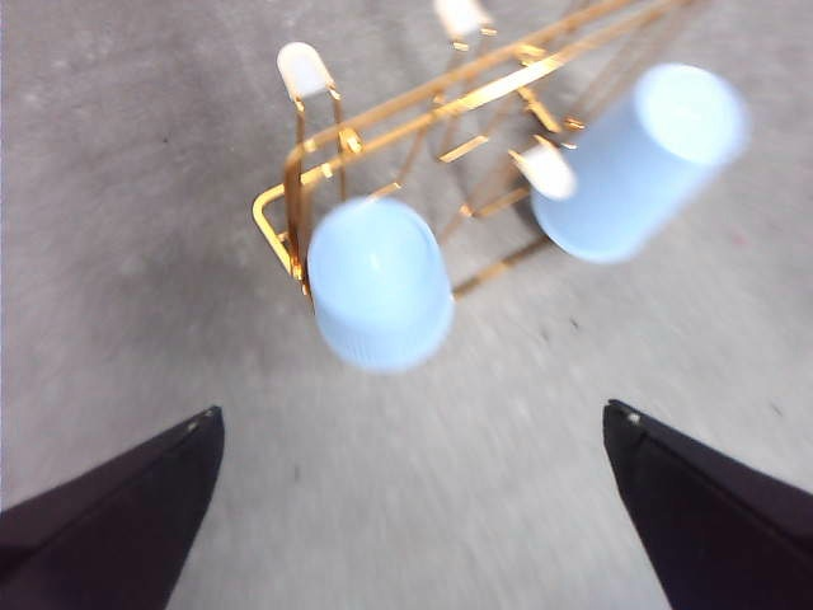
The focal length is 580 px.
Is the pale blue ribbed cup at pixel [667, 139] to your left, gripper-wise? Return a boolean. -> false
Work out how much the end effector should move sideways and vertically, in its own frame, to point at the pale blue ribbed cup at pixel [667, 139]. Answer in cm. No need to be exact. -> right by 12 cm and up by 5 cm
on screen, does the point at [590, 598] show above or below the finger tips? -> below
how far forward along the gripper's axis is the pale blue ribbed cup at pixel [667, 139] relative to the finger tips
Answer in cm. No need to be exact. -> 18 cm
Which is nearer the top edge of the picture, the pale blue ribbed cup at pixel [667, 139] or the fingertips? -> the pale blue ribbed cup at pixel [667, 139]
